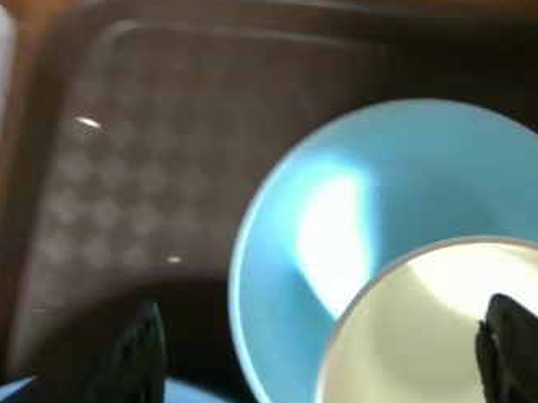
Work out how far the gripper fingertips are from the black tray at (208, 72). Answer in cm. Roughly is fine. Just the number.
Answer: 16
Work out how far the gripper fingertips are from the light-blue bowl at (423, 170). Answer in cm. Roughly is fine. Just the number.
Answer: 12
